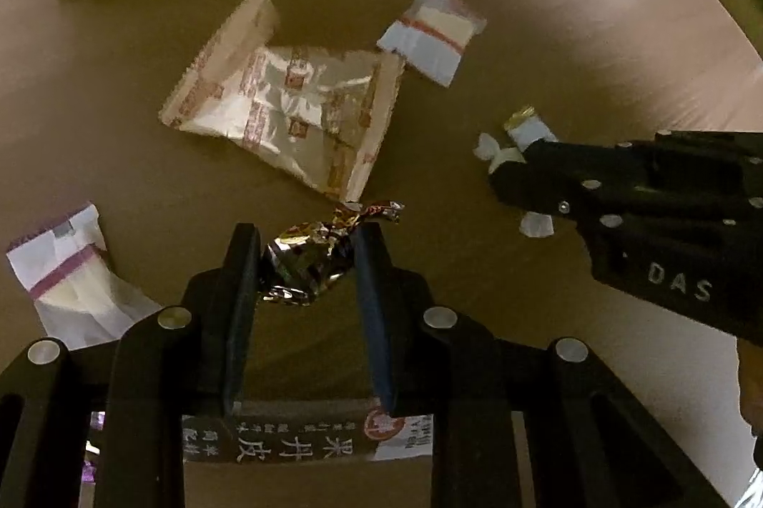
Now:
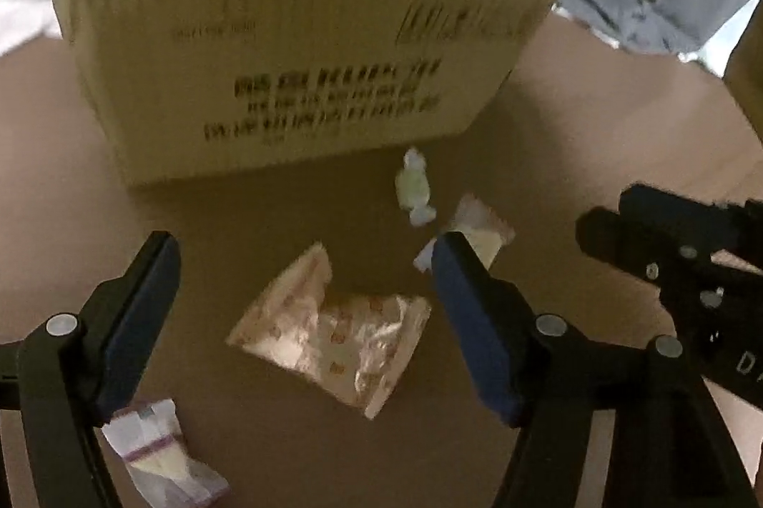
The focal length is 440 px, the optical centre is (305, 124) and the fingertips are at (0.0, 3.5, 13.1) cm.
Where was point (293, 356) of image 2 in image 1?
[240, 115]
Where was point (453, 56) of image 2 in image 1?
out of view
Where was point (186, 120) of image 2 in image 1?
out of view
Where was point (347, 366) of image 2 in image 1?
[311, 124]
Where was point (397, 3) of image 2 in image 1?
out of view
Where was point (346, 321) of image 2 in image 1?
[301, 62]
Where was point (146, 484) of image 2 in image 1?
[58, 325]
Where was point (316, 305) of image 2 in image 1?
[262, 44]
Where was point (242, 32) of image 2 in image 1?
out of view
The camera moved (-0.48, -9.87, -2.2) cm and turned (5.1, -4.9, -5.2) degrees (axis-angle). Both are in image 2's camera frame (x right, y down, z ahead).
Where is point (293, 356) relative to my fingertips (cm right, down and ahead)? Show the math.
Same point in image 1: (240, 115)
Lens distortion: too large to triangulate
Depth by eye: about 18.7 cm
Right of the camera: about -0.6 cm
Down from the camera: about 10.9 cm
From the fingertips = (right, down, depth) - fingertips = (-0.6, 10.9, 18.7) - (0.0, 3.5, 13.1) = (-0.6, 7.4, 5.6) cm
If I closed now, would that point be between the fingertips? no
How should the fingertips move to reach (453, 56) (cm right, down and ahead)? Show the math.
Same point in image 1: out of view, so can't triangulate
Depth by eye: about 21.0 cm
Right of the camera: about 7.4 cm
Down from the camera: about -3.4 cm
From the fingertips = (right, down, depth) - fingertips = (7.4, -3.4, 21.0) - (0.0, 3.5, 13.1) = (7.4, -6.9, 7.9) cm
If I closed now, would that point be between the fingertips? no
